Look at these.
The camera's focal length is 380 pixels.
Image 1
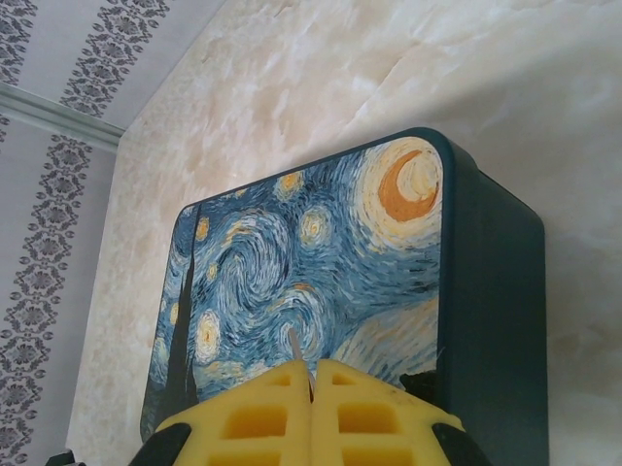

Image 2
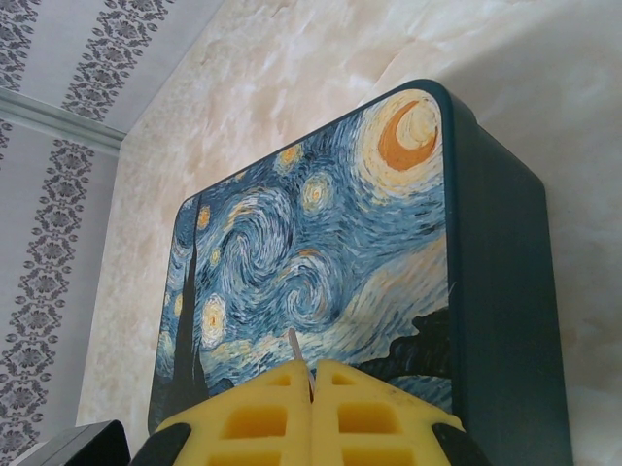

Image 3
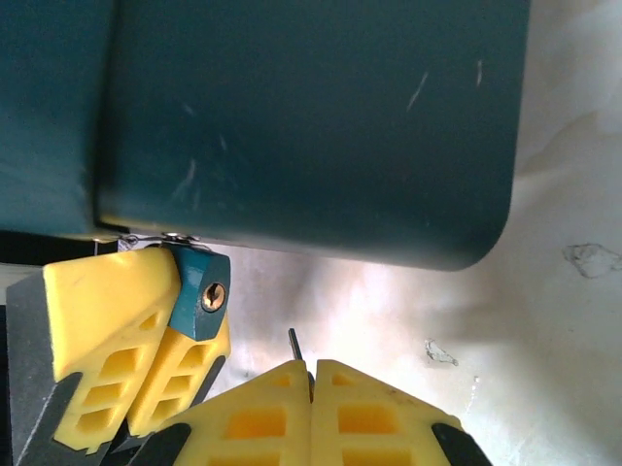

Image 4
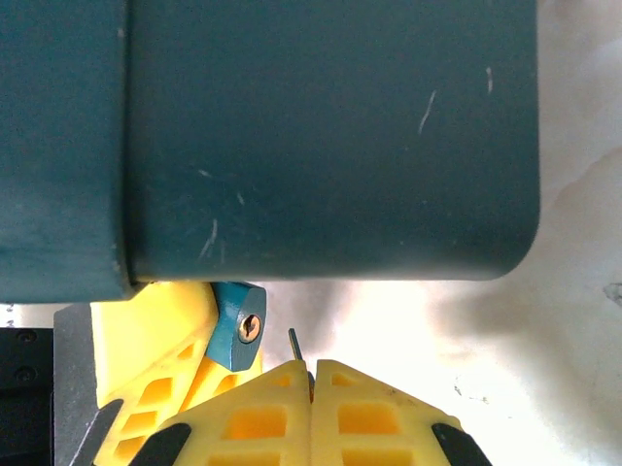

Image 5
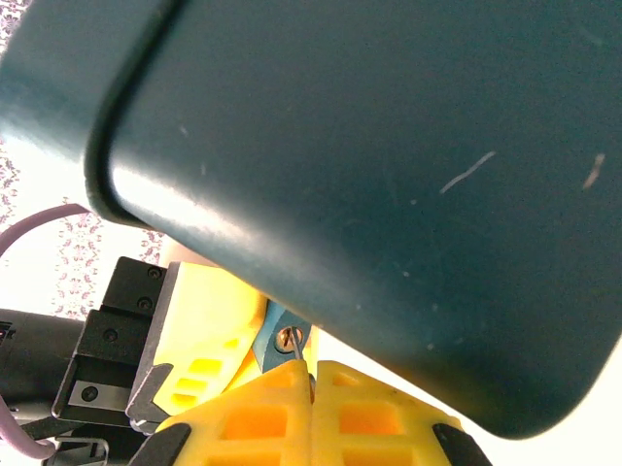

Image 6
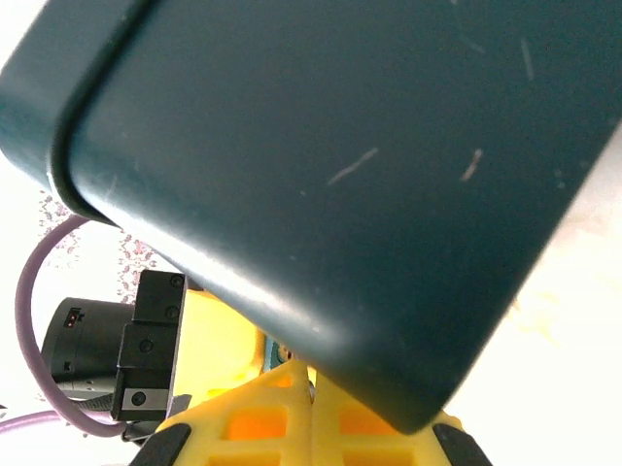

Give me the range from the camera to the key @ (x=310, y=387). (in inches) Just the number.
3.1
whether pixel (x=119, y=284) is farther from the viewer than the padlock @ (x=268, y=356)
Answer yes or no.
yes
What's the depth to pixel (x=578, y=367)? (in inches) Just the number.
7.0
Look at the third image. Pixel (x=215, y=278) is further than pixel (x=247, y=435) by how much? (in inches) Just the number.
1.5
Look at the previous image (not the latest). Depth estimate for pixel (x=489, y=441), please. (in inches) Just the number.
7.0
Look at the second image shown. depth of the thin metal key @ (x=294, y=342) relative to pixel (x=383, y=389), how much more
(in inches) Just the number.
1.9
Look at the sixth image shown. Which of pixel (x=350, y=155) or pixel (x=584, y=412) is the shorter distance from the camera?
pixel (x=350, y=155)
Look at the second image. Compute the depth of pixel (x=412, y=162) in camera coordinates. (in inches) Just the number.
4.0
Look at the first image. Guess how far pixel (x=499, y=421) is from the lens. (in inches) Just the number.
4.0
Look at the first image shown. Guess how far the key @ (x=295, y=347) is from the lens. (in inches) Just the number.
4.8
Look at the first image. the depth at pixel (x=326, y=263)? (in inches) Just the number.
4.7
